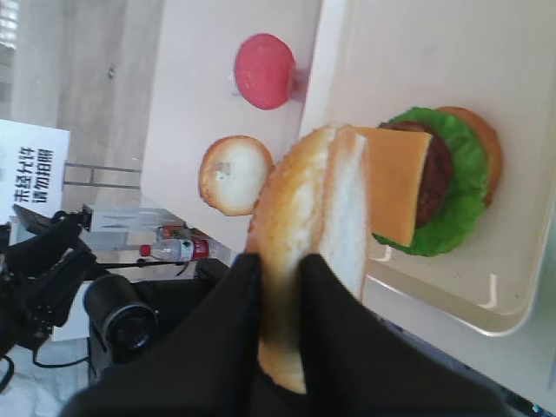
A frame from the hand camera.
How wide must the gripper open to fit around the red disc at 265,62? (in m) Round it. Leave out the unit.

0.07

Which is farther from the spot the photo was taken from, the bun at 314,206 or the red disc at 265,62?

red disc

